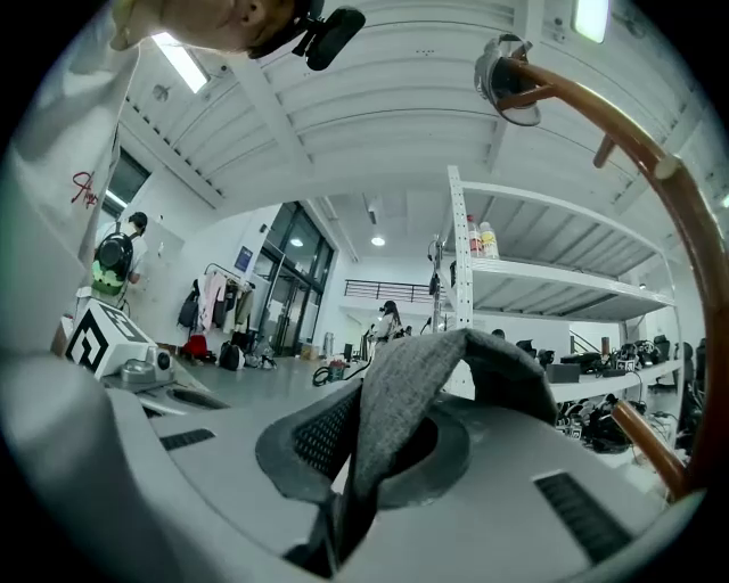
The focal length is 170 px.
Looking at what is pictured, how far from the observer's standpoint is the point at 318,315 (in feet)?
19.358

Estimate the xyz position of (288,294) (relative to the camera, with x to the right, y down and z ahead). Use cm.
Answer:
(-225.2, 3.2, 455.5)

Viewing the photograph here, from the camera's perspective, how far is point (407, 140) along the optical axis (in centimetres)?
124.8

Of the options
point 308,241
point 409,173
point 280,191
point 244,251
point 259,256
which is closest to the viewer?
point 409,173

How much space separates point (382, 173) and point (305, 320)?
16.009 ft

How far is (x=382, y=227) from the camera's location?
5.063 m

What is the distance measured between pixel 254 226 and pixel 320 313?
12.141ft

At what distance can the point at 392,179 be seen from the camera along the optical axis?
4.924ft

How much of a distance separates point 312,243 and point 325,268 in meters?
1.151

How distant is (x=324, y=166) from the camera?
1.560m

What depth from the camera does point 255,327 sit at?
348.1 cm

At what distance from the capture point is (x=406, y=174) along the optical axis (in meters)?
1.443

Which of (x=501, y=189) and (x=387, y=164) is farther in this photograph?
(x=387, y=164)

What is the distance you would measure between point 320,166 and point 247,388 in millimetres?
2703

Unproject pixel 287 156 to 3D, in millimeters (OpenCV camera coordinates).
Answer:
(-808, -1358, 1344)

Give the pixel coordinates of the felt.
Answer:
(422,388)

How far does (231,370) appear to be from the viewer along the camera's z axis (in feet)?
6.793

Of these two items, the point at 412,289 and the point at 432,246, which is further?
the point at 412,289
